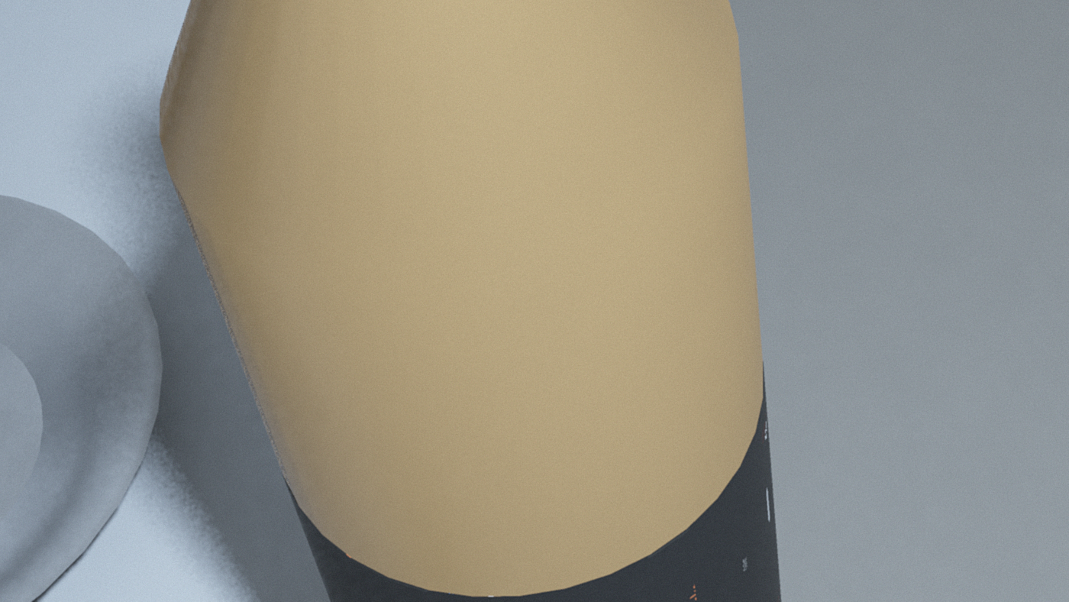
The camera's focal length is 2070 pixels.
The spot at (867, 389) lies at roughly 1422 mm from the camera.
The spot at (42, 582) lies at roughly 523 mm from the camera.
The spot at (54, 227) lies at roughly 606 mm from the camera.
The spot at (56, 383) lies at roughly 583 mm from the camera.
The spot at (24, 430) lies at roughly 577 mm from the camera.
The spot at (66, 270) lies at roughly 599 mm from the camera.
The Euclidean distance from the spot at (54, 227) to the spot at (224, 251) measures 324 mm.
